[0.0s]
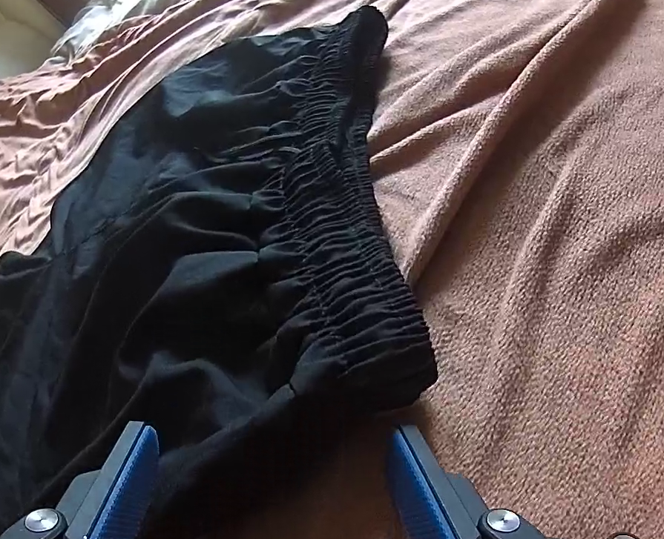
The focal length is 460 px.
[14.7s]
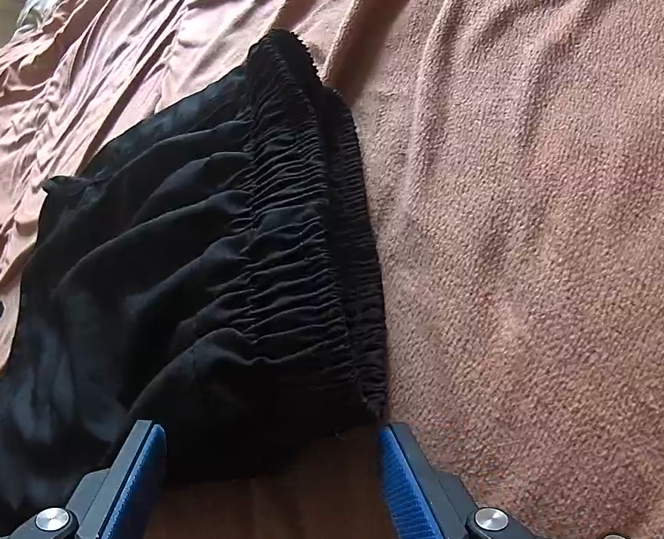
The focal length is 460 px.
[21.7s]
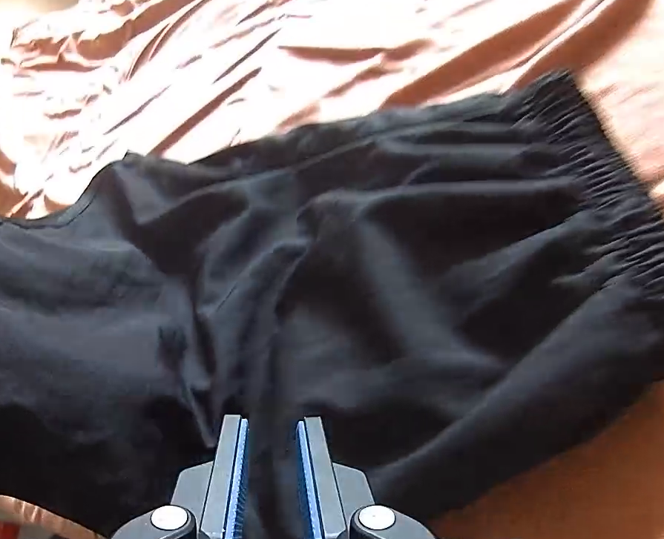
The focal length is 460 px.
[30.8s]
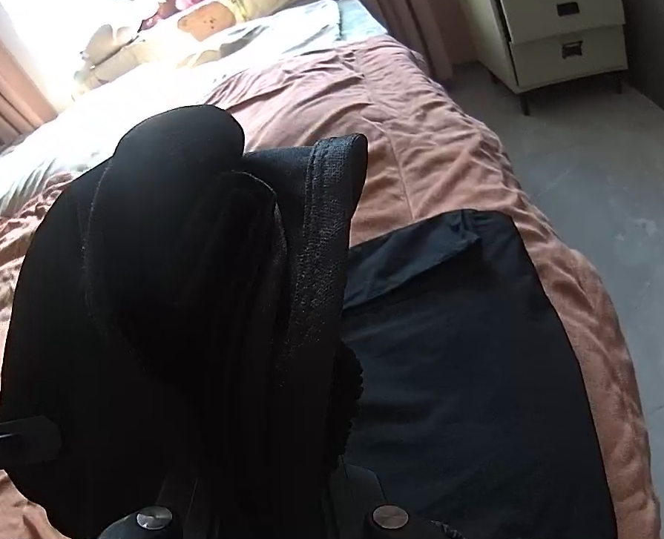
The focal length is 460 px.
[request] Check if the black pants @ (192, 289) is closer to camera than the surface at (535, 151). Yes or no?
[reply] Yes
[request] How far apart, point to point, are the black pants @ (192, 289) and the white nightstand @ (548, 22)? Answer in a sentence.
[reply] The direct distance between the black pants @ (192, 289) and the white nightstand @ (548, 22) works out to 1.326 m.
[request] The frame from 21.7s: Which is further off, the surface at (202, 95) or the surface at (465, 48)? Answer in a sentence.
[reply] Between the surface at (202, 95) and the surface at (465, 48), the one lying at greater depth is the surface at (202, 95).
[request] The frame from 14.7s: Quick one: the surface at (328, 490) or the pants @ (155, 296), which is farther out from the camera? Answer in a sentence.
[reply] Comparing the pants @ (155, 296) with the surface at (328, 490), the object at greater depth is the pants @ (155, 296).
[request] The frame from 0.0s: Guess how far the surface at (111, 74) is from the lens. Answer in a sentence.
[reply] The surface at (111, 74) is at a depth of 0.621 m.
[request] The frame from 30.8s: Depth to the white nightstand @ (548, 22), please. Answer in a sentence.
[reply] Judging by eye, the white nightstand @ (548, 22) is 1.033 m from the camera.
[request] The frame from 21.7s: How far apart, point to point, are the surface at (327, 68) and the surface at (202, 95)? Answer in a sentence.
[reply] The 3D distance between the surface at (327, 68) and the surface at (202, 95) comes to 0.156 m.
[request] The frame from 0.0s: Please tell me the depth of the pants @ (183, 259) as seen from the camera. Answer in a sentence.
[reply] The pants @ (183, 259) have a depth from the camera of 0.156 m.
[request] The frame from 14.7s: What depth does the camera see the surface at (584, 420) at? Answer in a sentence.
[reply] Measured from the camera, the surface at (584, 420) is 0.087 m away.
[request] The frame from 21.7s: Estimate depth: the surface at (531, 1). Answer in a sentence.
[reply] The depth of the surface at (531, 1) is 0.286 m.
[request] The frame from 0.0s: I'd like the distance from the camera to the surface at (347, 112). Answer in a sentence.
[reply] In camera coordinates, the surface at (347, 112) has a depth of 0.207 m.
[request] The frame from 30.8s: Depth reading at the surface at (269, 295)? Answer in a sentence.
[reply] The camera is separated from the surface at (269, 295) by 0.097 m.
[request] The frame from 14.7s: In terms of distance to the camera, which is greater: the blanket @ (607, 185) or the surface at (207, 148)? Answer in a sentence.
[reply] Depth comparison of the blanket @ (607, 185) and the surface at (207, 148): the farther is the surface at (207, 148).
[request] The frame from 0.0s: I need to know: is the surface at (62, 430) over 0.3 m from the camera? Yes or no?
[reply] No
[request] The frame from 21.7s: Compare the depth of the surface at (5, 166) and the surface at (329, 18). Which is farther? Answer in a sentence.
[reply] Between the surface at (5, 166) and the surface at (329, 18), the object deeper in the scene is the surface at (5, 166).
